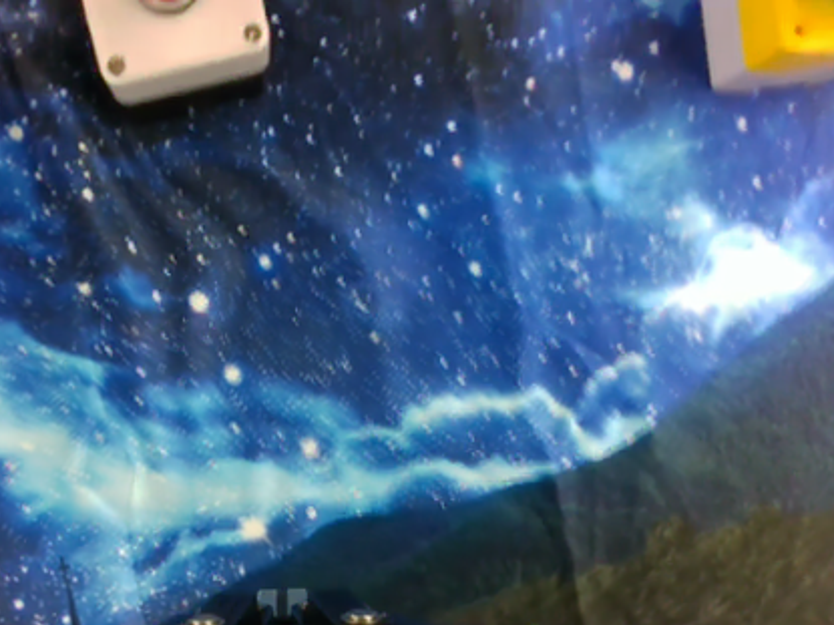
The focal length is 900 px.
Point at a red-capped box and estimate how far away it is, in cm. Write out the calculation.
Location: (175, 47)
Edge pixels: (95, 53), (270, 53)
Apparent size = 270 - 95 = 175 px
True size ≈ 7.2 cm
Distance = focal length · true size / apparent size = 900 · 7.2 / 175 = 37.0 cm
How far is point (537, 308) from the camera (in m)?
0.446
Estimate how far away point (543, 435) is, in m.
0.446
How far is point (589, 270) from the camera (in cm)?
44.7
